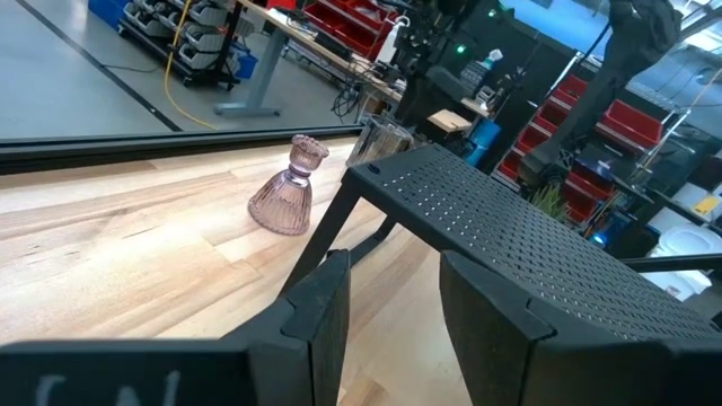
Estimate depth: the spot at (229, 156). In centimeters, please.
45.6 cm

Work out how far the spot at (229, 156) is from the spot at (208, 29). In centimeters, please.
287.7 cm

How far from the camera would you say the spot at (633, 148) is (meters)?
3.626 m

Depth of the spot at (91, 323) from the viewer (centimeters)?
21.6 cm

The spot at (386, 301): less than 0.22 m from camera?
no

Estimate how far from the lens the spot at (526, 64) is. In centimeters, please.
384.2 cm

